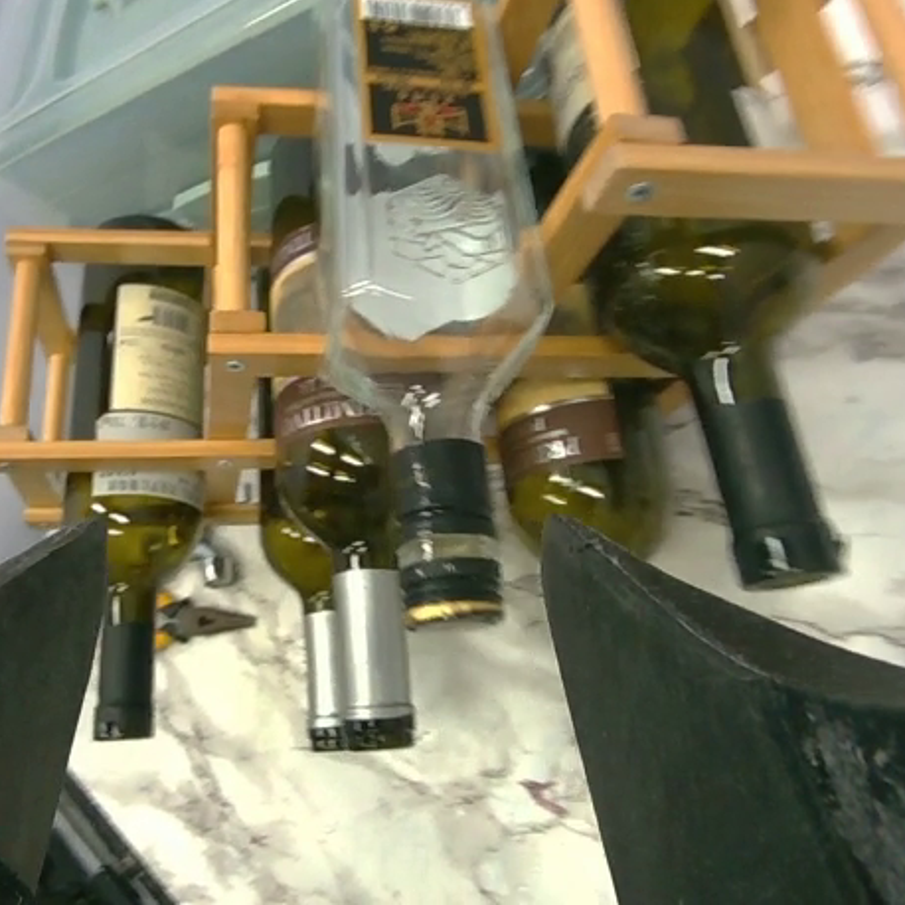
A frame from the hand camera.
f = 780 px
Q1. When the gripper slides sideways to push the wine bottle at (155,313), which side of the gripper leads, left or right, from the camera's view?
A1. Left.

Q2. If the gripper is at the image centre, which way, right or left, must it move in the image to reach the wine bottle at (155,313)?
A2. Left.

